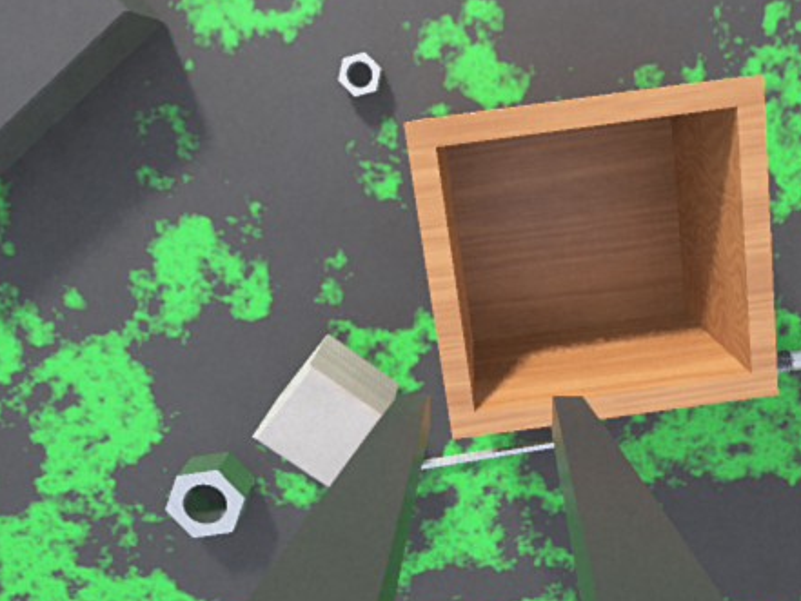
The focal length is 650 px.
For the bin seen at column 598, row 253 versus the nut seen at column 204, row 509, the item nearer the tool tip is the bin.
Pointing the TCP at the nut seen at column 351, row 64 means moving it in the image up.
The forward offset of the block seen at column 327, row 411 from the gripper's fingertips along the gripper's axis is 78 millimeters.
In gripper coordinates, the offset from the fingertips to the driver bit seen at column 487, row 454 is 2 millimeters left, 70 millimeters down and 110 millimeters forward.
